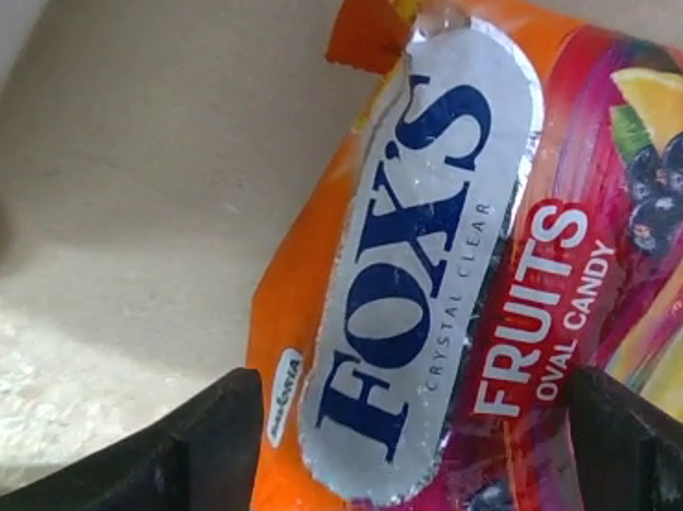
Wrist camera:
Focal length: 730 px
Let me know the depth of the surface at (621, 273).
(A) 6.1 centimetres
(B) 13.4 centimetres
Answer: B
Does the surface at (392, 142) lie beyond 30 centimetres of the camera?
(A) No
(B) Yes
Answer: A
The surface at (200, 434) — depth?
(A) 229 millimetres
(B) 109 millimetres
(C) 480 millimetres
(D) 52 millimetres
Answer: B
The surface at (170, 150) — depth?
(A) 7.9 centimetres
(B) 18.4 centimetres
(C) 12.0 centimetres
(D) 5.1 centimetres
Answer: B
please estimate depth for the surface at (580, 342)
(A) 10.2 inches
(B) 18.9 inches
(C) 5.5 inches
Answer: C
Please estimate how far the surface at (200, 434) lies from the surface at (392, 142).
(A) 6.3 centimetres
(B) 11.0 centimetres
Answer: A
